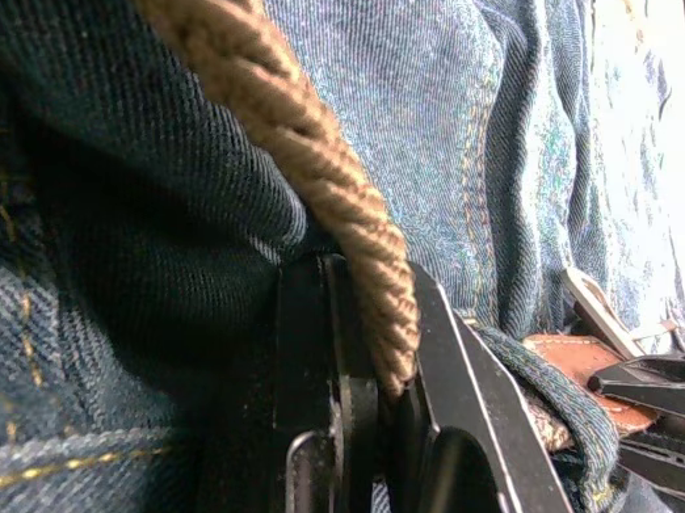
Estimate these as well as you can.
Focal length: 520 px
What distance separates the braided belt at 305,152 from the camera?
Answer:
5.5 centimeters
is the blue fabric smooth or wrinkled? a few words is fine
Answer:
wrinkled and bunched up
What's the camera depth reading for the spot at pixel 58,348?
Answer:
6.2 centimeters
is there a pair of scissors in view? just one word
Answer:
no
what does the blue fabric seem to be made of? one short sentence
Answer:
it looks like it's made of denim.
